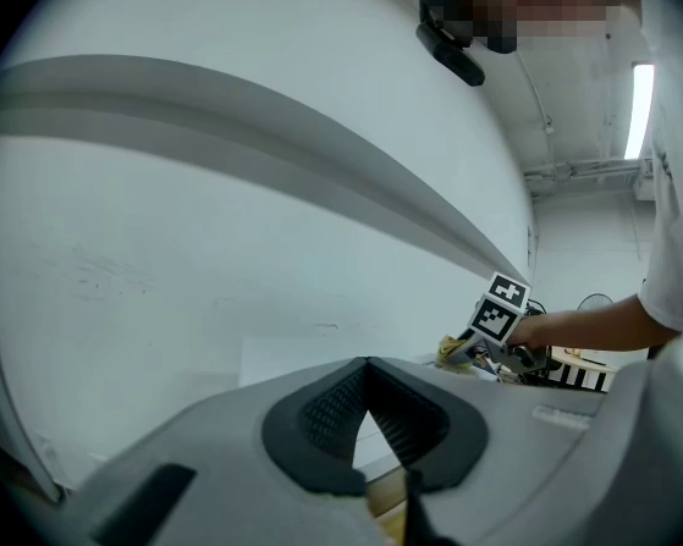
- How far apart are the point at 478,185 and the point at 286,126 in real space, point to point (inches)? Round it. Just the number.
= 36
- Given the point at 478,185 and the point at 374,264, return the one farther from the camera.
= point at 478,185
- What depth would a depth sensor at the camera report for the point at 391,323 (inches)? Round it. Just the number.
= 28
